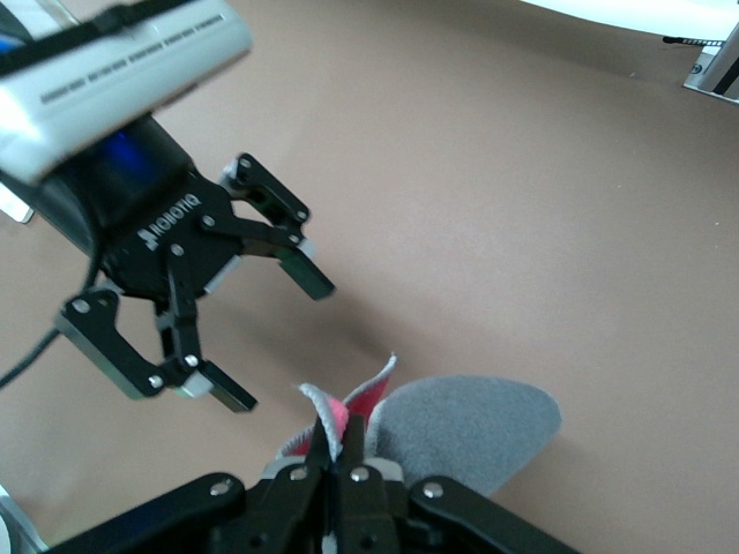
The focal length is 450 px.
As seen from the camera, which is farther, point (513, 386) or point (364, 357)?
point (364, 357)

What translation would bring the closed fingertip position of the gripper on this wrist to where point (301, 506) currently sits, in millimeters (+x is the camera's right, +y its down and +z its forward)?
(-5, -7, -61)

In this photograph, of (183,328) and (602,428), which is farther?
(602,428)

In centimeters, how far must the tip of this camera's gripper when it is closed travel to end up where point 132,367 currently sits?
12.3

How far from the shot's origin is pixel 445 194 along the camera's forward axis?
530 mm

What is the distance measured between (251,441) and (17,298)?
1.601ft

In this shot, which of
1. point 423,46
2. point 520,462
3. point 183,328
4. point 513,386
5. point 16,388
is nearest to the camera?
point 520,462

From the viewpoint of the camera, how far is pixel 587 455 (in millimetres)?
436

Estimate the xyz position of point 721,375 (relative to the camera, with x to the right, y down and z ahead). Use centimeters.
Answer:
(32.8, 9.1, 41.6)

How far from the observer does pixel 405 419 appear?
16.4cm

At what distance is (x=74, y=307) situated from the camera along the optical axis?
8.43 inches

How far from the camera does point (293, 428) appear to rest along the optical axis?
531mm

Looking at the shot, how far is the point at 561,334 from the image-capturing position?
18.27 inches

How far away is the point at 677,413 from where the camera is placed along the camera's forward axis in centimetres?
42.1

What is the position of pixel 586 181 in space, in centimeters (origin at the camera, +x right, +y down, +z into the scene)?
(23.3, -10.6, 48.5)

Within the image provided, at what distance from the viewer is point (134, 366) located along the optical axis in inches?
8.70

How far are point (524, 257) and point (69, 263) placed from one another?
2.209 ft

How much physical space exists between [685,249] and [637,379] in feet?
0.45

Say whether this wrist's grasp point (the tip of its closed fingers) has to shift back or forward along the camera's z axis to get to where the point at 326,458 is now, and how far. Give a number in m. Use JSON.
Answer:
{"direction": "back", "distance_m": 0.034}

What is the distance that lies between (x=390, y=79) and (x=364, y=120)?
65mm

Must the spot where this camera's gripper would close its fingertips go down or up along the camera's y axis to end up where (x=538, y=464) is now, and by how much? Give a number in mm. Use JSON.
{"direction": "down", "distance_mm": 128}

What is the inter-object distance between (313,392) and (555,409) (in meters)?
0.14

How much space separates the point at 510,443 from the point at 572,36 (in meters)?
0.52

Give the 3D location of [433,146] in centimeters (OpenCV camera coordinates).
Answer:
(7.5, -16.3, 54.6)

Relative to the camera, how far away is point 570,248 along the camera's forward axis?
1.564 feet

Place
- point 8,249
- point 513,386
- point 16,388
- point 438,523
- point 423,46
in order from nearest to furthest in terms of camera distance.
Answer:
point 438,523 < point 513,386 < point 423,46 < point 16,388 < point 8,249

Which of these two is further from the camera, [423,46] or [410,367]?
[423,46]
